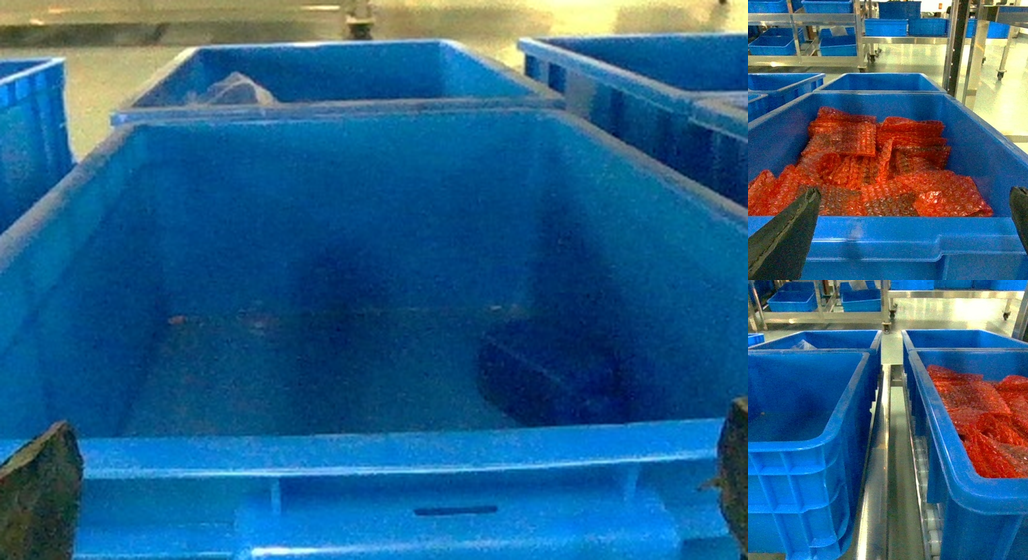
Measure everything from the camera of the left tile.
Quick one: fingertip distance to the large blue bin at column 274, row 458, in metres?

0.08

